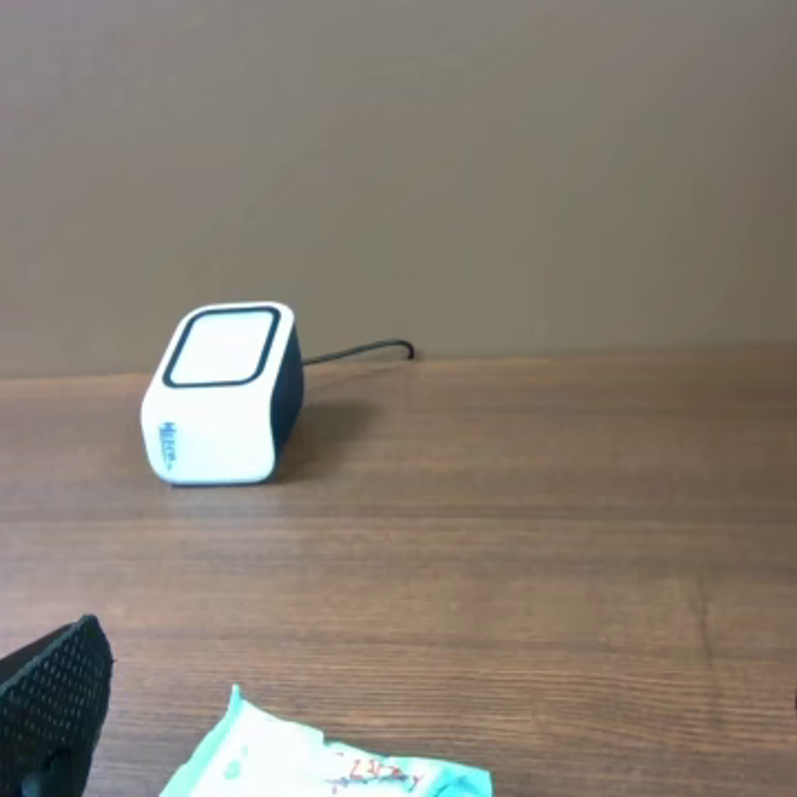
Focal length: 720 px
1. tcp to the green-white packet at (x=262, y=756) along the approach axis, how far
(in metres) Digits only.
0.108
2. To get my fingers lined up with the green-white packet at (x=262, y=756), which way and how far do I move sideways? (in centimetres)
left: 7.0
